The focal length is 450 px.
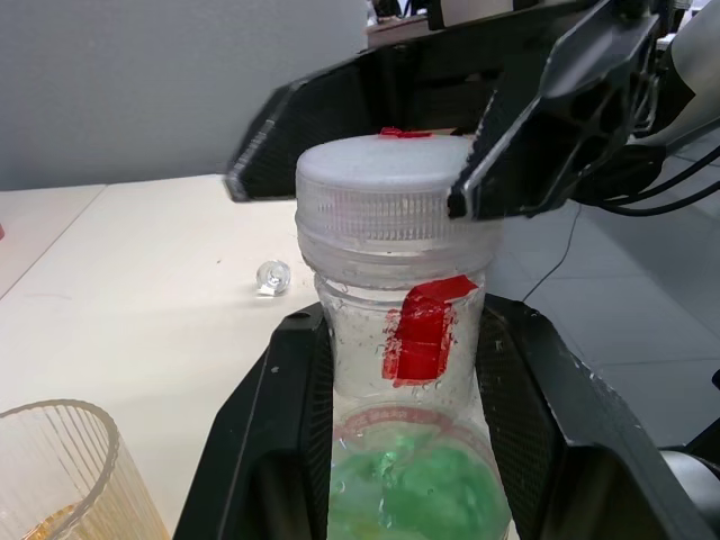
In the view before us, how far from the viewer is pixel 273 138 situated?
91 millimetres

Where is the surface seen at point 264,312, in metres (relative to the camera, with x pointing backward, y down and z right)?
(-0.363, 0.034, -0.076)

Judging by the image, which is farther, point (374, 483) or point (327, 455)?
point (374, 483)

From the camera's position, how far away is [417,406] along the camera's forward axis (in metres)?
0.088

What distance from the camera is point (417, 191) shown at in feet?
0.216

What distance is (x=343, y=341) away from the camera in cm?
8.6

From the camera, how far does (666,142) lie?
25.3 cm

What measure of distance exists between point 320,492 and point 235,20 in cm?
63.0

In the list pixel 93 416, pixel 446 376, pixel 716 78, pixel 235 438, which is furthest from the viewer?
pixel 716 78

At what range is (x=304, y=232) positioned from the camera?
0.079 m

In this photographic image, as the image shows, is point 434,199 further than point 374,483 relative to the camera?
No

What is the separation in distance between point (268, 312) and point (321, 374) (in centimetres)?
29.4

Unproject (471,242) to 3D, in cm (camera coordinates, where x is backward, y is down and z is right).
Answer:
(-7.2, -0.5, 1.8)

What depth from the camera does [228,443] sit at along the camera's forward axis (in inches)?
2.41

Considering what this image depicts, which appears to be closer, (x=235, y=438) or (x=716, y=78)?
(x=235, y=438)

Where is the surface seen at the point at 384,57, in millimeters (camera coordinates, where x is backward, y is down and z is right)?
(-116, -56, 7)

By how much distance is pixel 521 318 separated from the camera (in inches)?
3.07

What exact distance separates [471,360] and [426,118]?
72 millimetres

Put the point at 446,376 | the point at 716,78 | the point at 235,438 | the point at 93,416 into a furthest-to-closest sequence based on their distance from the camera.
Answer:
the point at 716,78, the point at 93,416, the point at 446,376, the point at 235,438

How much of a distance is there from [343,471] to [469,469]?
0.027m

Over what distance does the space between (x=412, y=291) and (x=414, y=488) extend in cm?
4.8

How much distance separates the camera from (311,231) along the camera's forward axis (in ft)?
0.250

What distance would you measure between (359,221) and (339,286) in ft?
0.047
